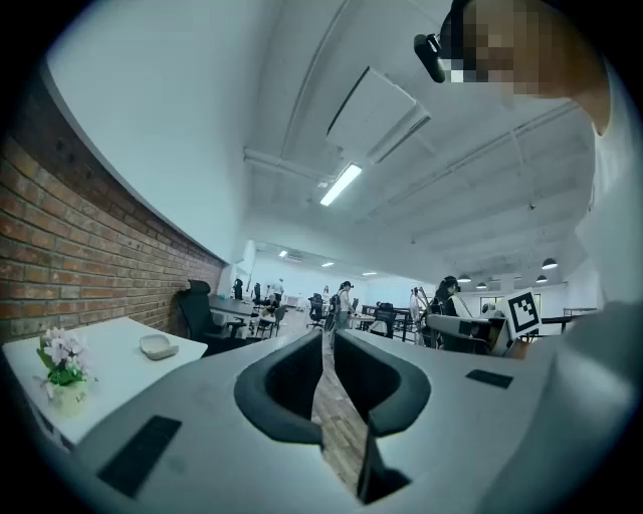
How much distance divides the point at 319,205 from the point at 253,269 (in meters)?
3.132

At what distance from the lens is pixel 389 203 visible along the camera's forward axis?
3274mm

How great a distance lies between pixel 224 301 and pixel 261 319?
1.030 meters

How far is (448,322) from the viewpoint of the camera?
0.178m

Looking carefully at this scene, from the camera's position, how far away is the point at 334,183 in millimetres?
2300

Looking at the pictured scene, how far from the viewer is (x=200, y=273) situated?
173.9cm

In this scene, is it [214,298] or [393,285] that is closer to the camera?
[214,298]

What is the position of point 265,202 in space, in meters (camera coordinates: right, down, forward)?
(-1.483, -1.395, 3.570)

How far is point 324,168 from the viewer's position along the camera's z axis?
2.538 m

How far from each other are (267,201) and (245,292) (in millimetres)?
3121

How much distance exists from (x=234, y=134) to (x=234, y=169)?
0.525 m

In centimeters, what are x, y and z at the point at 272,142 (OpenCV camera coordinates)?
(-77.8, -174.3, 189.7)

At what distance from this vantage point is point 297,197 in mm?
3390

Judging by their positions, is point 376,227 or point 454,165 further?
point 376,227

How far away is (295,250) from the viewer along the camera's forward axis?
367.7cm

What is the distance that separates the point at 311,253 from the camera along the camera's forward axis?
377.7 cm

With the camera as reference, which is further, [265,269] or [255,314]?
[265,269]

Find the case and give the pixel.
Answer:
(159, 347)
